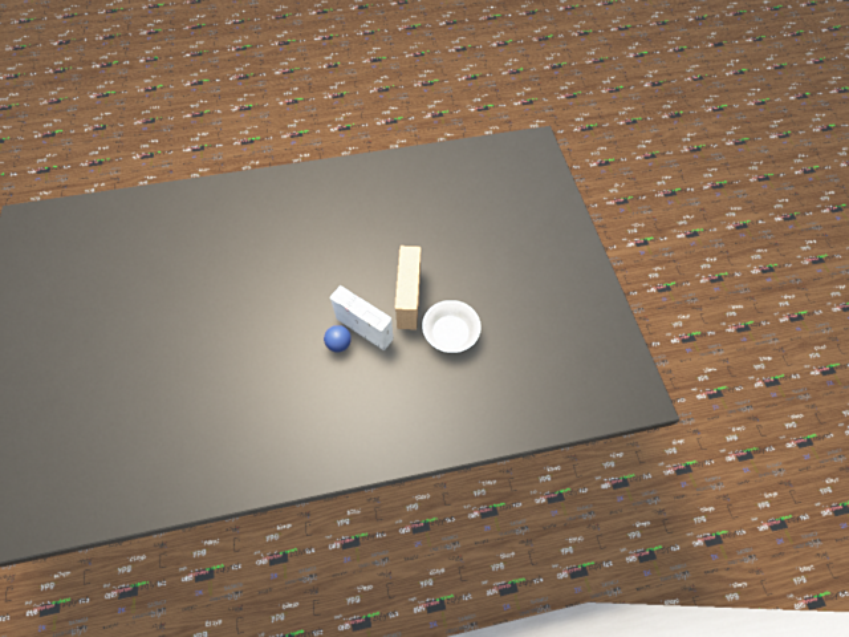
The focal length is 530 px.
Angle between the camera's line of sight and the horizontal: 62 deg
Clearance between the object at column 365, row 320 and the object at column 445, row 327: 4.9 centimeters
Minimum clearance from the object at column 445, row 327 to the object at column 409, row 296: 1.1 centimeters
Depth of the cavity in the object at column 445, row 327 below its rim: 2.3 centimeters
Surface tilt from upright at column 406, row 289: 90 deg
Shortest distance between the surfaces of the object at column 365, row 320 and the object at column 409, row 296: 1.8 centimeters
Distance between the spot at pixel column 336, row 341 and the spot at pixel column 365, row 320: 6.2 centimeters
